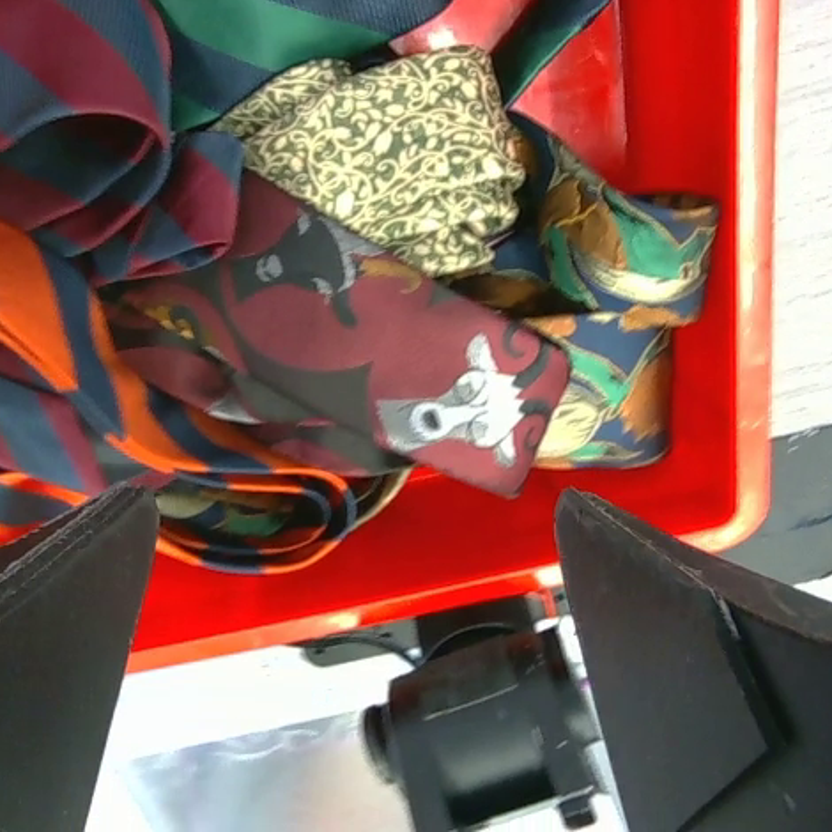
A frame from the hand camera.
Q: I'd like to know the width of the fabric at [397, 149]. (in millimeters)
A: 84 mm
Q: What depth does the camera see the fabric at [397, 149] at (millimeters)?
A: 213 mm
